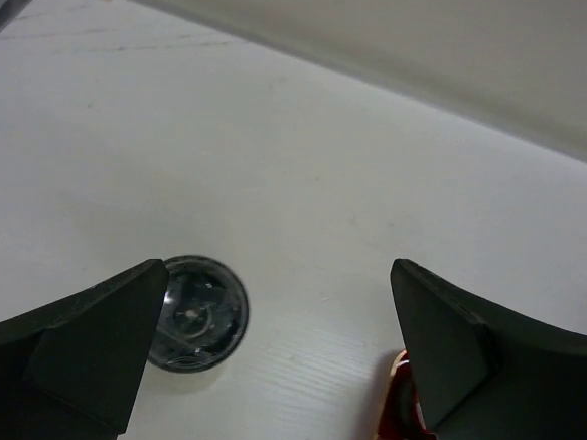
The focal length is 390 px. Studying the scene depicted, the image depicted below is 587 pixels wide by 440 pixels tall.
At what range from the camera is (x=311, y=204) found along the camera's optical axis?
1.332 feet

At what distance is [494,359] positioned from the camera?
0.07m

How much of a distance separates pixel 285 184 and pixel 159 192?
0.12 metres

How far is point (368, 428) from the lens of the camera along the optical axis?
318mm

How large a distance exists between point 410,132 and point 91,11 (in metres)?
0.41

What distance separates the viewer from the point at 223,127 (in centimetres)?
42.6

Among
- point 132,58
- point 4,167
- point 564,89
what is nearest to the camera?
point 4,167

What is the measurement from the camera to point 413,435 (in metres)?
0.30

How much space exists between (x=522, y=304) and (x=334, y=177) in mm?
237

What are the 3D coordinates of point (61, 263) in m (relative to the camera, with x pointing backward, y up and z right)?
(-0.322, -0.036, -0.193)

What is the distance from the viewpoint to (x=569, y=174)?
0.52m

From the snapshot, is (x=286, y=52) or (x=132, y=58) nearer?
(x=132, y=58)

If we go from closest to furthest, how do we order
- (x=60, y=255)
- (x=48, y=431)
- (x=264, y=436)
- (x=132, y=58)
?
(x=48, y=431)
(x=264, y=436)
(x=60, y=255)
(x=132, y=58)

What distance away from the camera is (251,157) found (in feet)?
1.36

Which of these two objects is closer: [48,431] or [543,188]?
[48,431]

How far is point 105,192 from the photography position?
36.0 centimetres

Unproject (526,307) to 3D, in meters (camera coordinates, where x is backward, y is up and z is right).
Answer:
(-0.409, -0.092, 0.244)

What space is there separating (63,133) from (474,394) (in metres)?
0.41

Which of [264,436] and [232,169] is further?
[232,169]

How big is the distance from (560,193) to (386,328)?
32.0cm

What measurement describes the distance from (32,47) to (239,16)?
0.25 meters

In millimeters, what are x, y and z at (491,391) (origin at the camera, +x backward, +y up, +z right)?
(-77, -34, 39)

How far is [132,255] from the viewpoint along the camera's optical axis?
0.34 meters
